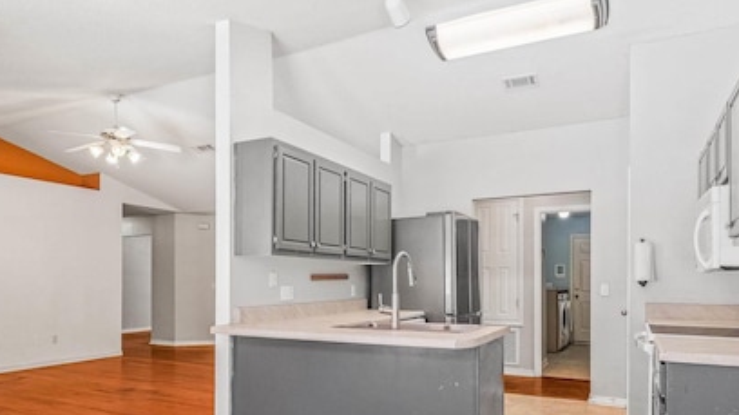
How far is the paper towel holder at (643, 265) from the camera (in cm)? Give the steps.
Opposite edges: (643, 238), (643, 287)
True span ~ 36.8 cm
Span in the image = 287 - 238 = 49 px
Focal length ~ 520 px
Distance = focal length * true span / span in the image = 520 * 36.8 / 49 = 390.5 cm
